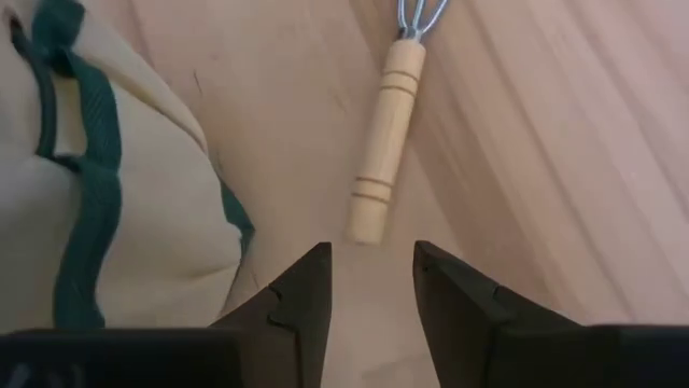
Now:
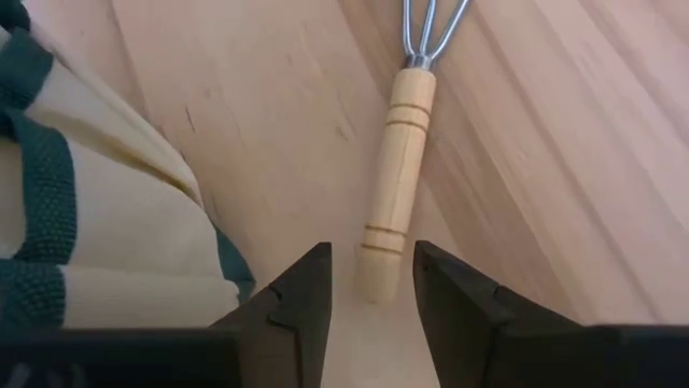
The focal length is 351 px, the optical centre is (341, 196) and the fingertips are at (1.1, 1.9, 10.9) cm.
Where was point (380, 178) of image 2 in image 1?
[372, 136]
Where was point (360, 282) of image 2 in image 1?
[350, 226]
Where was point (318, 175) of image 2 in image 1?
[314, 133]
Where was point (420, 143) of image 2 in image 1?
[409, 108]
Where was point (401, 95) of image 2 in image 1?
[394, 63]
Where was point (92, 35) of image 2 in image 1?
out of view
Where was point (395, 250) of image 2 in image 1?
[382, 199]
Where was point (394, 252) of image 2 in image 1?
[381, 200]
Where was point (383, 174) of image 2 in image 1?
[375, 132]
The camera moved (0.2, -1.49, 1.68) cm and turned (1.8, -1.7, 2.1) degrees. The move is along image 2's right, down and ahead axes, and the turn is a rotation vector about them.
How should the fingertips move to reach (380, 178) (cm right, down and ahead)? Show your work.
In image 1: (372, 136)
Lens distortion: small
Corrected for the turn = (372, 136) rotated by (-1.8, 1.7, -2.1) degrees = (380, 146)
Shift in y = 146 - 178 = -32 px
Pixels from centre = 146 - 196 = -50 px
Depth = (focal length * move down - pixels from centre * move ahead) / shift = (351 * (-1.49) - (-50) * 1.68) / (-32) = (-522.99 - (-84)) / (-32) = -438.99 / (-32) = 13.7 cm
Right of the camera = (x - centre x) * depth / focal length = (380 - 341) * 13.7 / 351 = 1.5 cm
Down from the camera = (y - centre y) * depth / focal length = (178 - 196) * 13.7 / 351 = -0.7 cm
From the fingertips = (right, down, depth) - fingertips = (1.5, -0.7, 13.7) - (1.1, 1.9, 10.9) = (0.4, -2.6, 2.8) cm
Is that point where the fingertips would close? no
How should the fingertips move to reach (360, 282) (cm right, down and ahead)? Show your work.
In image 1: (350, 226)
Lens distortion: small
Corrected for the turn = (350, 226) rotated by (-1.8, 1.7, -2.1) degrees = (362, 237)
Shift in y = 237 - 282 = -45 px
Pixels from centre = 237 - 196 = 41 px
Depth = (focal length * move down - pixels from centre * move ahead) / shift = (351 * (-1.49) - 41 * 1.68) / (-45) = (-522.99 - 68.88) / (-45) = -591.87 / (-45) = 13.2 cm
Right of the camera = (x - centre x) * depth / focal length = (360 - 341) * 13.2 / 351 = 0.7 cm
Down from the camera = (y - centre y) * depth / focal length = (282 - 196) * 13.2 / 351 = 3.2 cm
From the fingertips = (right, down, depth) - fingertips = (0.7, 3.2, 13.2) - (1.1, 1.9, 10.9) = (-0.4, 1.3, 2.3) cm
Is that point where the fingertips would close? no
